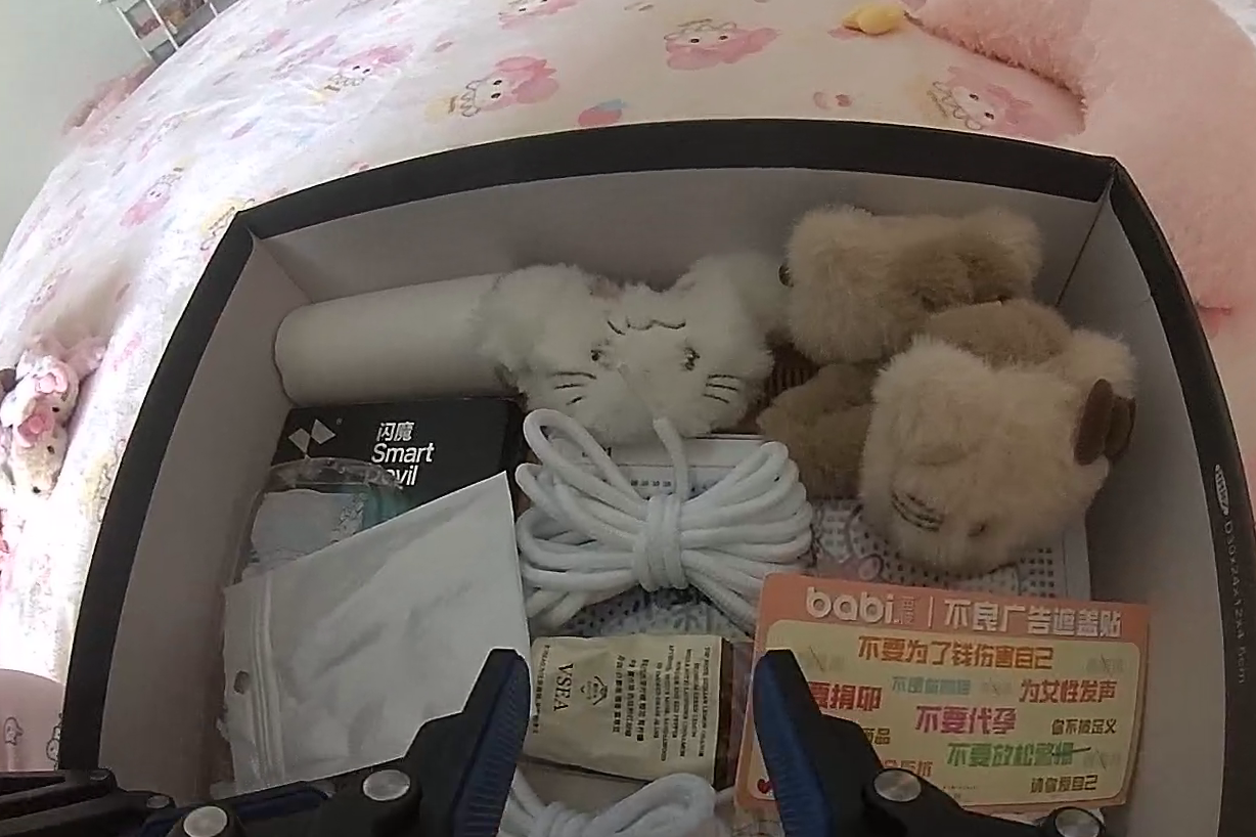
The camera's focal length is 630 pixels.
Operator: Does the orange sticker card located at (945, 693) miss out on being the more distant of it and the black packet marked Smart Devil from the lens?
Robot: yes
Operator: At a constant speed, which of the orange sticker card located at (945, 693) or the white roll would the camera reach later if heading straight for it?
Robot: the white roll
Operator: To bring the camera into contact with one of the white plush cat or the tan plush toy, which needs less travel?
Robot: the tan plush toy
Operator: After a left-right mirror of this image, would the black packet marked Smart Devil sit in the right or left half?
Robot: right
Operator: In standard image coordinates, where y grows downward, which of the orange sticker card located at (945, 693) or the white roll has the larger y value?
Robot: the orange sticker card
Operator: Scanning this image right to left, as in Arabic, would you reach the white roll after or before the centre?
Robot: after
